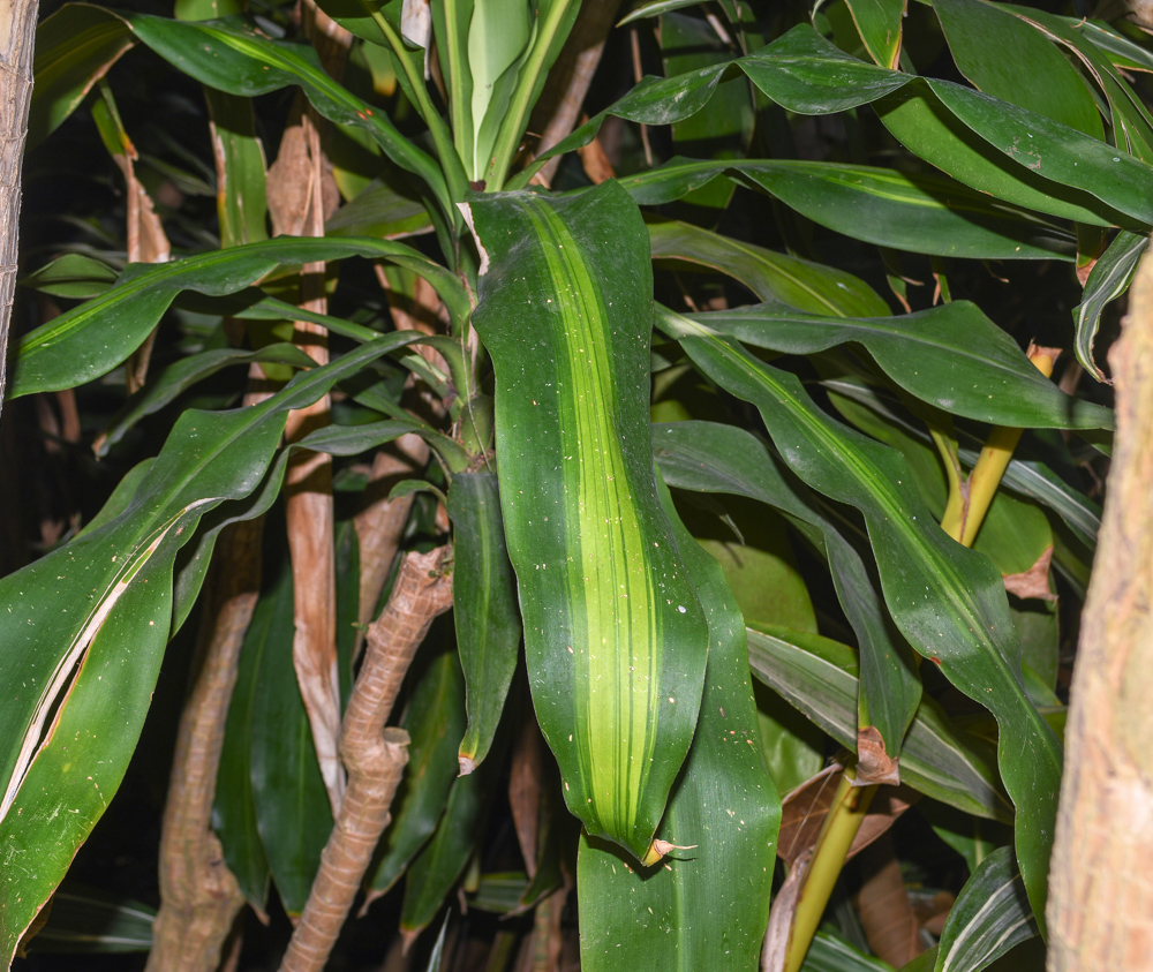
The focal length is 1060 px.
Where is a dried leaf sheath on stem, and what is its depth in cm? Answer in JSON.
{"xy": [309, 469], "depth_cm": 65.6}
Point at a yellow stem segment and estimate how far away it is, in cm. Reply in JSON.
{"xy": [986, 469], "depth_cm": 59.3}
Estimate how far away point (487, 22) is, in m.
0.587
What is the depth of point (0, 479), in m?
0.843
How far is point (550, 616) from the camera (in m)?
0.362
